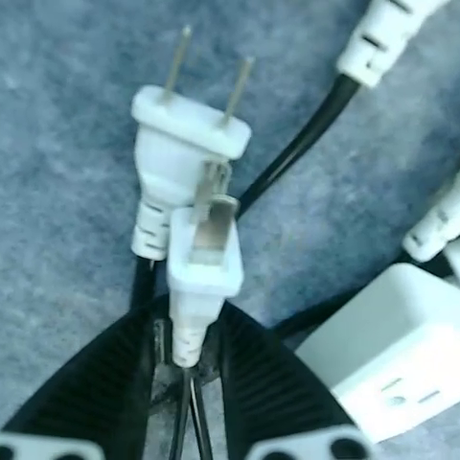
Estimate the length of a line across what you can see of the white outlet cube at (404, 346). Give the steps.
Real size ≈ 3.3 cm
Edges: (358, 292), (453, 404)
Apparent size = sqrt((453 - 358)^2 + (404 - 292)^2) = 147 px
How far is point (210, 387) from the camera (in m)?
0.128
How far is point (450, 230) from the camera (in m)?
0.094
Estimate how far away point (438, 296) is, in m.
0.090
